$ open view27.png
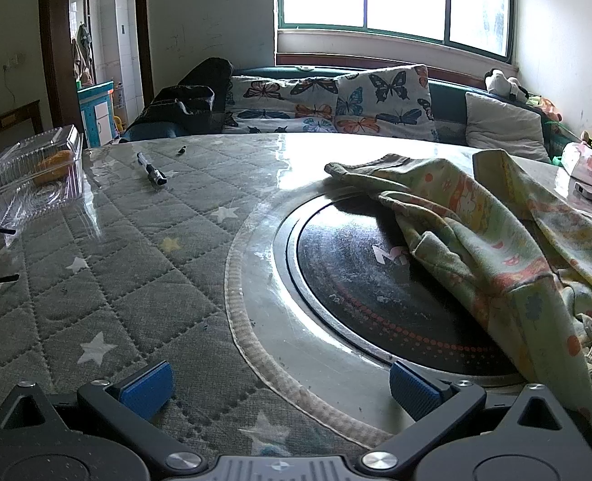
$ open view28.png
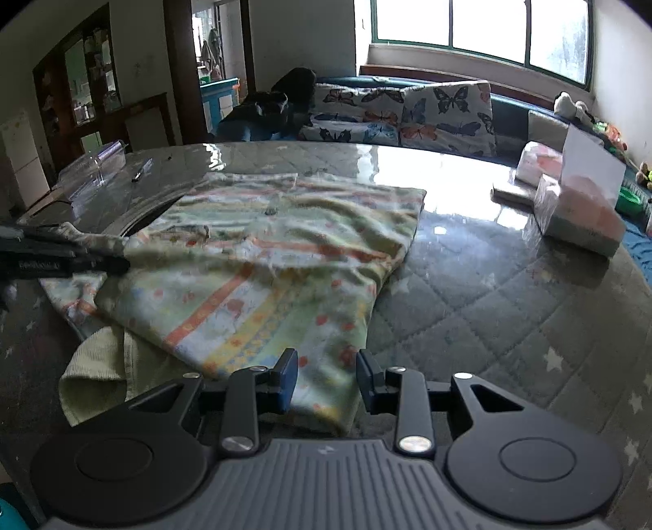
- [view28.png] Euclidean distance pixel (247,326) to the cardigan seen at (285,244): 11.7 centimetres.
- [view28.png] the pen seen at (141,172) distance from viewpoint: 52.7 centimetres.
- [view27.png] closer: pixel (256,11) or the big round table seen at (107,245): The big round table seen at (107,245).
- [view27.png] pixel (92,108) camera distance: 271.0 centimetres.
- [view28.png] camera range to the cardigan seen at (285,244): 29.8 centimetres.
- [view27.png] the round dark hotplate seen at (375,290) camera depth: 21.3 centimetres.
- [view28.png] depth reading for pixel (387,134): 159.1 centimetres.
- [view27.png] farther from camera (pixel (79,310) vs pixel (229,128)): Pixel (229,128).
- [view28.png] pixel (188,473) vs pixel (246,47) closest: Pixel (188,473).
